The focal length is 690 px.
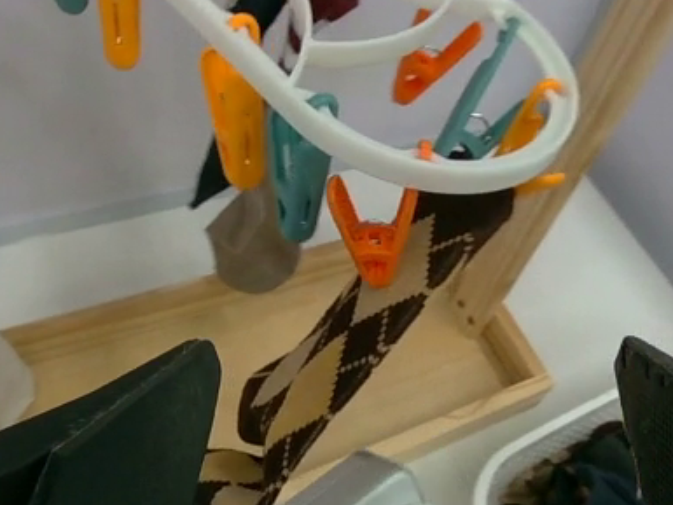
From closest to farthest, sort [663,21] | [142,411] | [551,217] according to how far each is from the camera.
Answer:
[142,411] < [663,21] < [551,217]

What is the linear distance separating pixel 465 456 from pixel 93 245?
17.61 inches

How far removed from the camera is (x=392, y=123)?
0.89 metres

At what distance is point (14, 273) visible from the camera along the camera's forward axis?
71.9 cm

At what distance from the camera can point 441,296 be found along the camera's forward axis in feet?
2.52

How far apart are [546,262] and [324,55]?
638 mm

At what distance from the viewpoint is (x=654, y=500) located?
11.8cm

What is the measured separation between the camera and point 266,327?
715 mm

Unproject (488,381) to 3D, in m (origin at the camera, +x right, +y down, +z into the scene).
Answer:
(0.162, 0.137, 0.711)

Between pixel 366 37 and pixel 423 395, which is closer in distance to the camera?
pixel 423 395

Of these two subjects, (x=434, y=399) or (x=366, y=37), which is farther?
(x=366, y=37)

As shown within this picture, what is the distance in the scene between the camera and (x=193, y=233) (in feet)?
2.56

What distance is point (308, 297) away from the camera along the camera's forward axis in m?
0.74

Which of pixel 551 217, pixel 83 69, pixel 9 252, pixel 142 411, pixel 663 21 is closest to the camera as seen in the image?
pixel 142 411

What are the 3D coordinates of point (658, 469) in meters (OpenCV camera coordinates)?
(0.058, 0.039, 0.116)

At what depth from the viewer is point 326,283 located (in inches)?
29.78

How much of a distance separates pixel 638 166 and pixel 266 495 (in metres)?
0.78

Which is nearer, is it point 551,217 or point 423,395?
point 551,217

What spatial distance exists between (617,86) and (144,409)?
440 mm

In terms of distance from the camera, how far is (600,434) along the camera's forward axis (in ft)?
2.15

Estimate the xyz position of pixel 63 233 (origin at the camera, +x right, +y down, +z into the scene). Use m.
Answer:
(-0.288, -0.020, 0.758)

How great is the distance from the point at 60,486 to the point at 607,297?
81.0 centimetres

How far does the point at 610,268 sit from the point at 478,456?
13.05 inches
